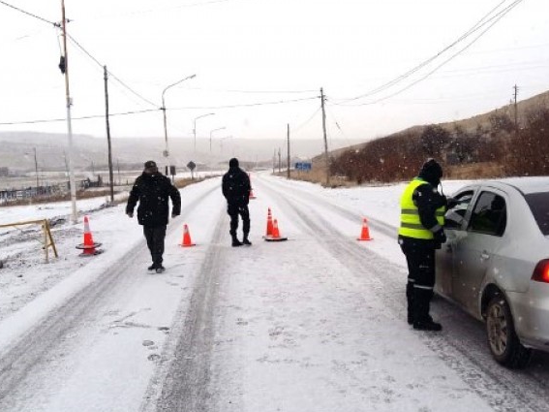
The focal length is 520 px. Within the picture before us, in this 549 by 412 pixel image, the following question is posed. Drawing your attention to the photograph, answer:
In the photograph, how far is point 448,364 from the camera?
4.44 meters

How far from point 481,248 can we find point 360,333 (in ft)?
5.15

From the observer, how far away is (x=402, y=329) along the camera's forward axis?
5.52 metres

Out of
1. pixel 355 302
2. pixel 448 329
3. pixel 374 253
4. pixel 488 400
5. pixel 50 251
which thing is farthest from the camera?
pixel 50 251

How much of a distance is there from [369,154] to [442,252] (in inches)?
2037

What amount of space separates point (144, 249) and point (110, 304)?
4.88 m

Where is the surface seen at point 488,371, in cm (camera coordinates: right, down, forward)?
(179, 139, 424)

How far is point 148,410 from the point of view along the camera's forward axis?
12.6ft

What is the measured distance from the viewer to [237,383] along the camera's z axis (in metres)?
4.26

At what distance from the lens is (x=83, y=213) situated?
26.4 m

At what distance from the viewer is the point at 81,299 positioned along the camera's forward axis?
24.7ft

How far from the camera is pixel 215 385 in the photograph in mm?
4240

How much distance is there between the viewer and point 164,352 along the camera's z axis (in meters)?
5.08

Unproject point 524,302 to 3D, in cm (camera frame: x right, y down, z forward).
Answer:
(189, 73, 383)

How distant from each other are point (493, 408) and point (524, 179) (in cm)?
242

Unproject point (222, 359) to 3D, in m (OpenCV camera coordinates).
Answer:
(-0.48, 1.42, 4.82)

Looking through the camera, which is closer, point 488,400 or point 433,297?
point 488,400

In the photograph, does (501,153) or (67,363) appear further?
(501,153)

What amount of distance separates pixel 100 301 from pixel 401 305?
413 centimetres

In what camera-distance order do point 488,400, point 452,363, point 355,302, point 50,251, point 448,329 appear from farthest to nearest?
point 50,251
point 355,302
point 448,329
point 452,363
point 488,400

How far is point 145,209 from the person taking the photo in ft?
29.7

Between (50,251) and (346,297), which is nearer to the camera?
(346,297)

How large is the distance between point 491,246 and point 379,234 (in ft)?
28.9
